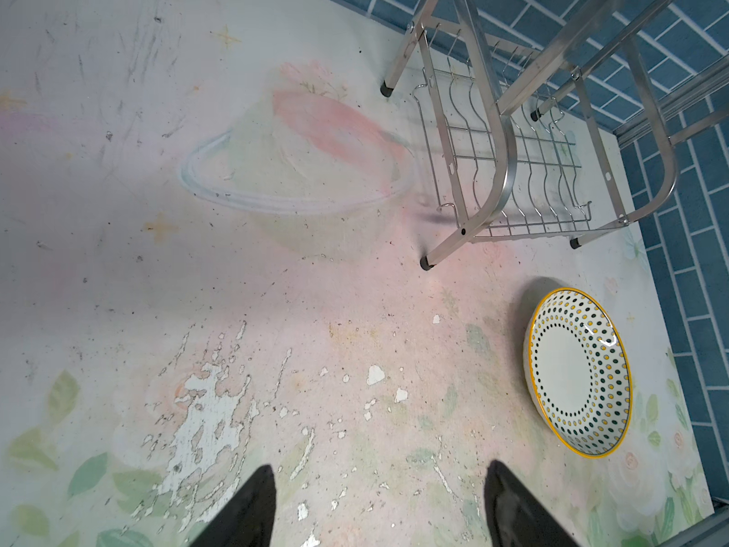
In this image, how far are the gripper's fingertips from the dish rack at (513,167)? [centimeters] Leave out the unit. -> 23.7
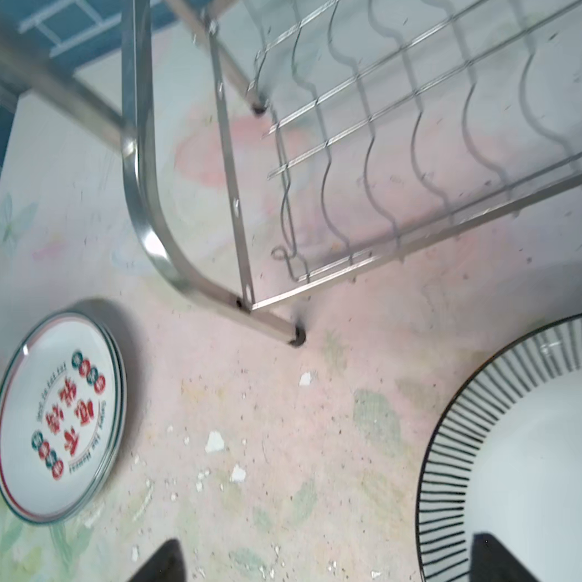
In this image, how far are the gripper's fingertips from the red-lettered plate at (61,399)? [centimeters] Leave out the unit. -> 42.6
